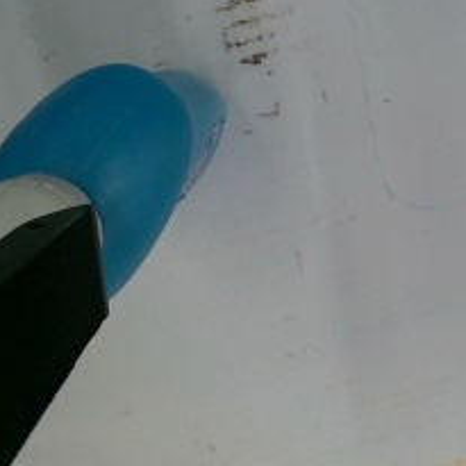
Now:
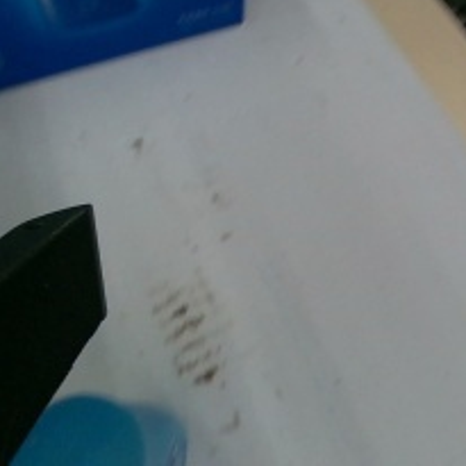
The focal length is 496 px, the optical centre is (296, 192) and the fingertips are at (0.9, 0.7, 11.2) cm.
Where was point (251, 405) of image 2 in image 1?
[294, 100]
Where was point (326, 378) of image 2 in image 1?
[375, 94]
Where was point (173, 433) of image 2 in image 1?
[214, 111]
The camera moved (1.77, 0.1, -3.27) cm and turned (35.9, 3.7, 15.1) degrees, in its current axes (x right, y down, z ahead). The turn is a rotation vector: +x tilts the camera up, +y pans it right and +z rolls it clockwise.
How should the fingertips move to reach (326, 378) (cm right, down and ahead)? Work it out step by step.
In image 1: (375, 94)
Lens distortion: small
With the camera's turn undone = (375, 94) rotated by (-35.9, -3.7, -15.1) degrees = (360, 401)
Disparity in x = 360 - 326 = 34 px
Pixels from centre = 360 - 296 = 64 px
Depth = (focal length × move right - pixels from centre × move ahead) / disparity = (496 × 1.77 - 64 × (-3.27)) / 34 = (877.92 - (-209.28)) / 34 = 1087.2 / 34 = 32.0 cm
Right of the camera = (x - centre x) × depth / focal length = (326 - 296) × 32.0 / 496 = 1.9 cm
Down from the camera = (y - centre y) × depth / focal length = (378 - 192) × 32.0 / 496 = 12.0 cm
From the fingertips = (right, down, depth) - fingertips = (1.9, 12.0, 32.0) - (0.9, 0.7, 11.2) = (1.0, 11.3, 20.8) cm
If I closed now, would that point be between the fingertips? no
